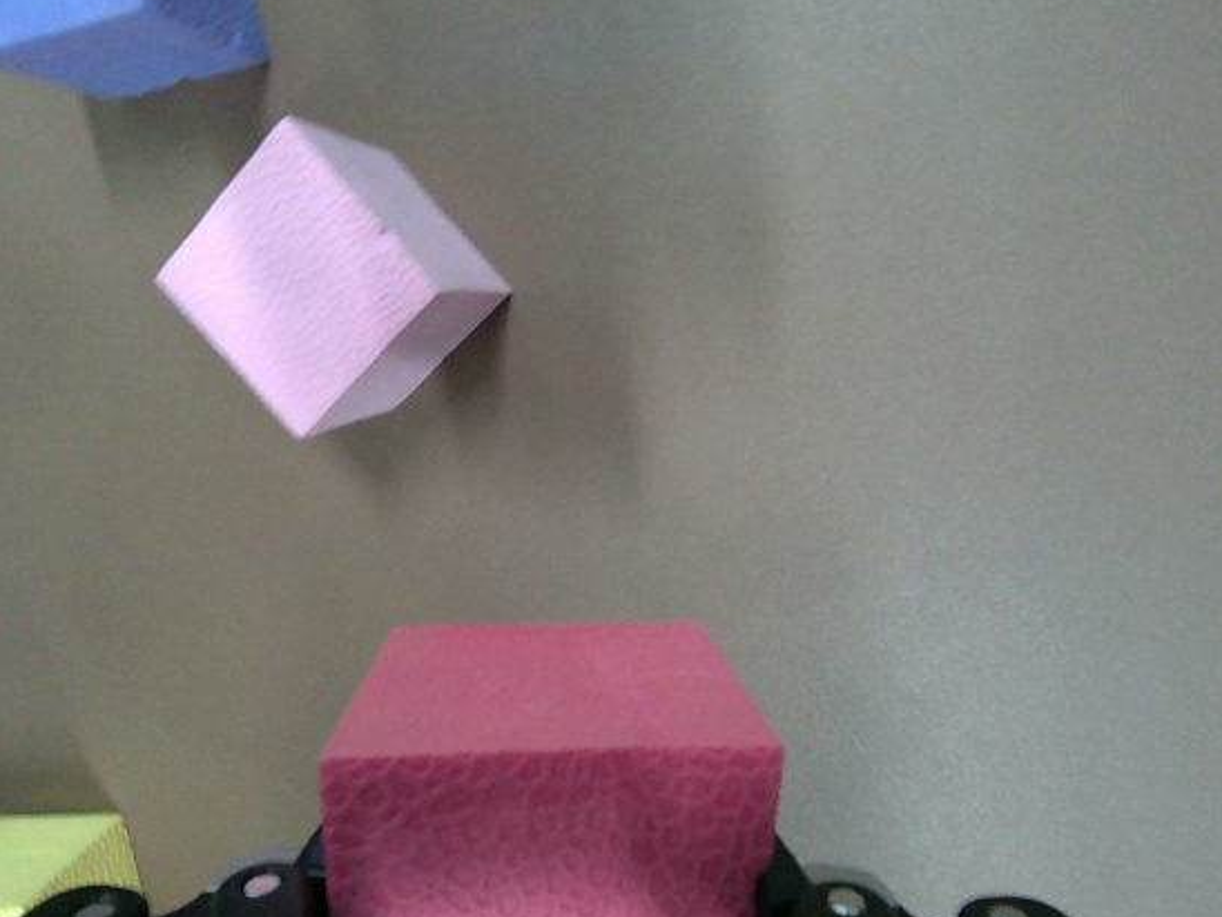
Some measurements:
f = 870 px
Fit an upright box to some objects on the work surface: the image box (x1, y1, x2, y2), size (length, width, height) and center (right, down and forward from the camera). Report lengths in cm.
pink foam cube: [156, 118, 508, 437], [6.4, 6.2, 6.3], [-7.5, -5.2, 26.0] cm

